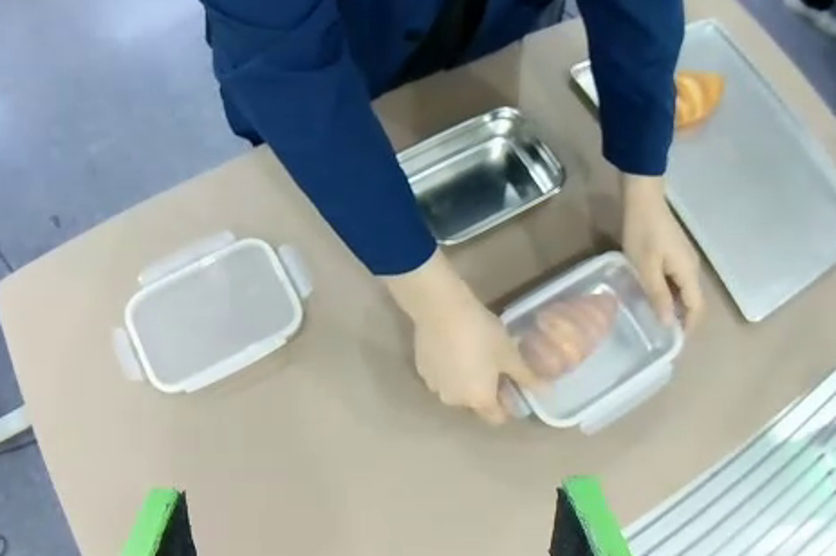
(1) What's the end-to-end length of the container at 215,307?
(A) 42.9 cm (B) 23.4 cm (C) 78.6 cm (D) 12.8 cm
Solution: (B) 23.4 cm
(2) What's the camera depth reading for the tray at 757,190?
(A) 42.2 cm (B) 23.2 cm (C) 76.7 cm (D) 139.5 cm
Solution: (C) 76.7 cm
